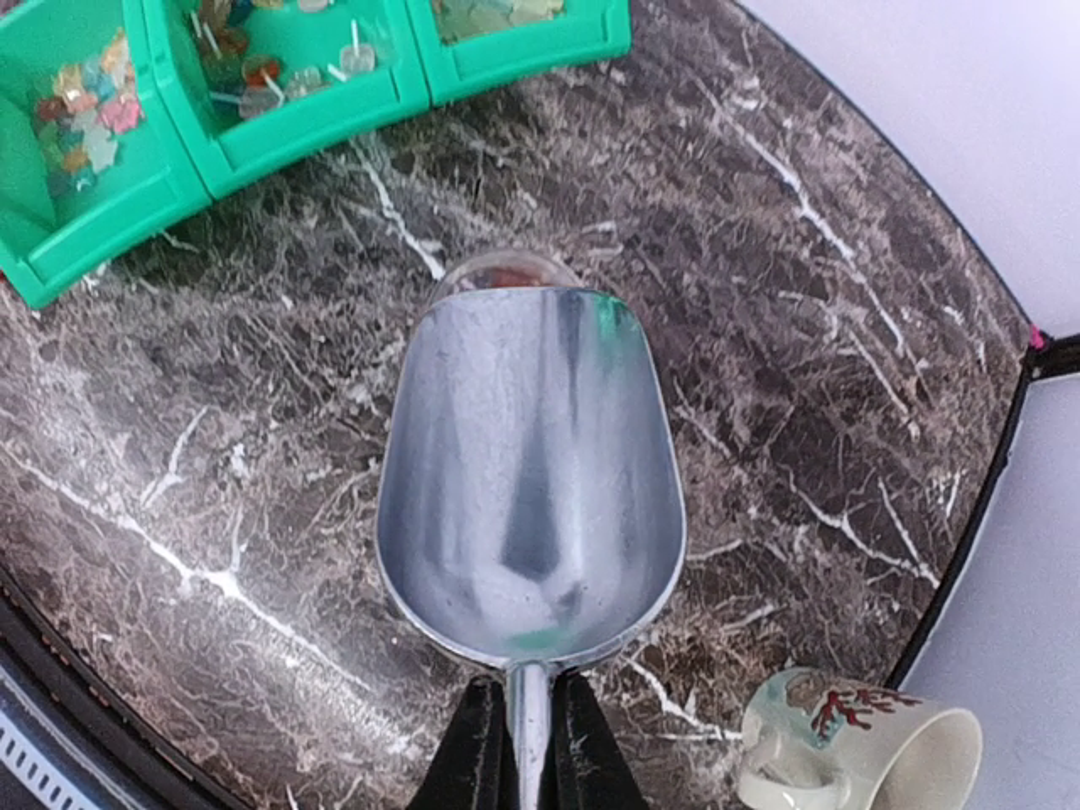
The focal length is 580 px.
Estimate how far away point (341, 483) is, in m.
0.304
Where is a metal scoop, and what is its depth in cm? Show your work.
Pixel: (534, 518)
Edge pixels: (378, 549), (684, 549)
Size in pixels = 684 − 378 = 306 px
Physical size ≈ 5.3 cm
Depth = focal length × physical size / size in pixels = 580 × 5.3 / 306 = 10.0 cm
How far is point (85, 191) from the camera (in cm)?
25.4
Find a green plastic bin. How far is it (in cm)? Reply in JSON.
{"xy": [54, 240], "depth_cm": 21.4}
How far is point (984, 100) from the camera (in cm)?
33.1
